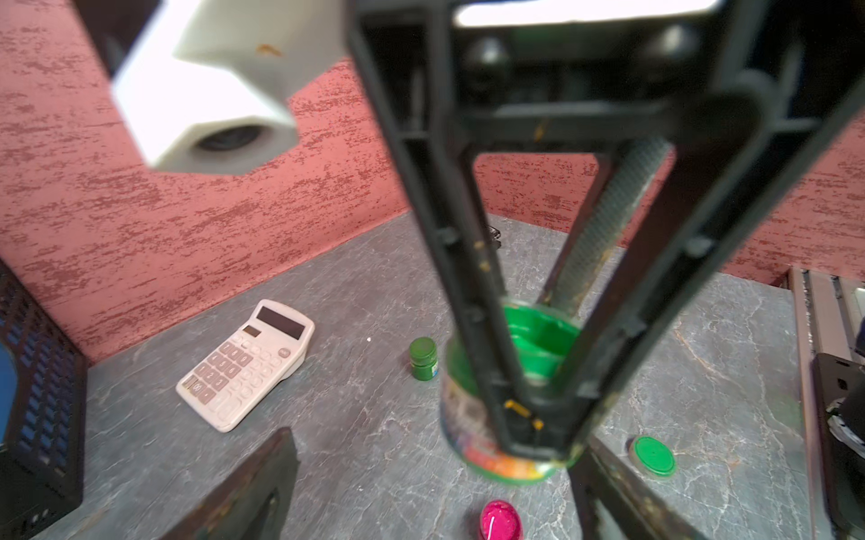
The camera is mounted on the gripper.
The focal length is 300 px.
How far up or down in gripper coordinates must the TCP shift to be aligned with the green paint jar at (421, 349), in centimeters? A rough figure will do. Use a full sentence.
For the arm to point straight at the green paint jar at (421, 349), its up/down shift in the end effector's frame is 16 cm down.
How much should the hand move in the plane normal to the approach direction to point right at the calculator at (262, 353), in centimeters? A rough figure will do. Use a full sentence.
In the gripper's frame, pointing the fingers straight at the calculator at (262, 353) calls for a shift of 21 cm to the left and 18 cm down.
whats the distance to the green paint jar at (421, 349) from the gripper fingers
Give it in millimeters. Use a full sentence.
The gap from the gripper tips to the green paint jar at (421, 349) is around 267 mm.
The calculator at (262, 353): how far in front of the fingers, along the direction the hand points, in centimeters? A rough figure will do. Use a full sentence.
In the pointing direction, the distance still to close between the jaws and the calculator at (262, 353) is 24 cm.
